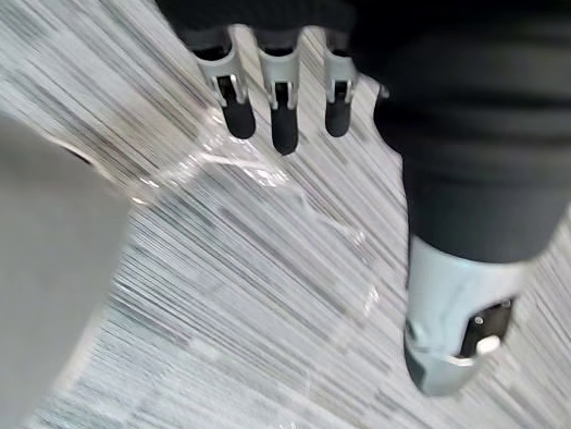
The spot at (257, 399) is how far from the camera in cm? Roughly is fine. 65 cm.
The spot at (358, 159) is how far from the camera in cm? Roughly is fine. 67 cm.
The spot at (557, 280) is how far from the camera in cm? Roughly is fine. 103 cm.
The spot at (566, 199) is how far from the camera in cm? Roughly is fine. 6 cm.
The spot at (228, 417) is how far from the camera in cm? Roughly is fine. 63 cm.
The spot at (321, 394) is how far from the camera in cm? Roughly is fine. 71 cm.
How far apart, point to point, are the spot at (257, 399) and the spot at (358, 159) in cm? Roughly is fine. 51 cm.
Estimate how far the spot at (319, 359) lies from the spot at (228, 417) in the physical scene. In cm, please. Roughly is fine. 20 cm.
